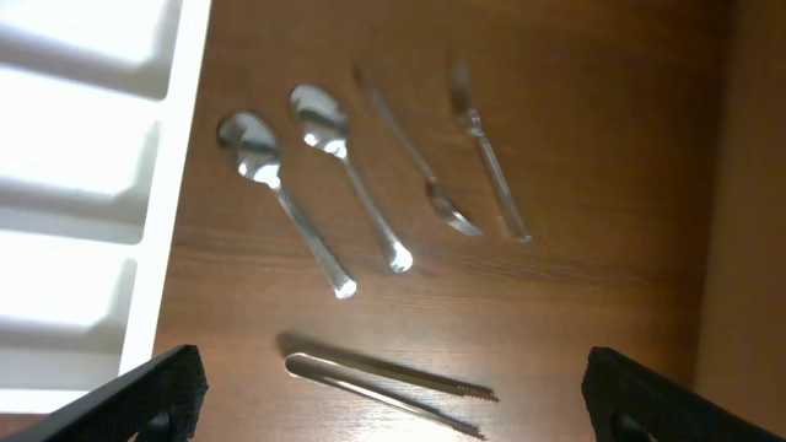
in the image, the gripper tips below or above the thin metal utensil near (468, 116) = below
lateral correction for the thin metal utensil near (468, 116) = right
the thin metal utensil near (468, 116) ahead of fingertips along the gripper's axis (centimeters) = 34
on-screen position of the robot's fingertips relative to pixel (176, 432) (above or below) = above
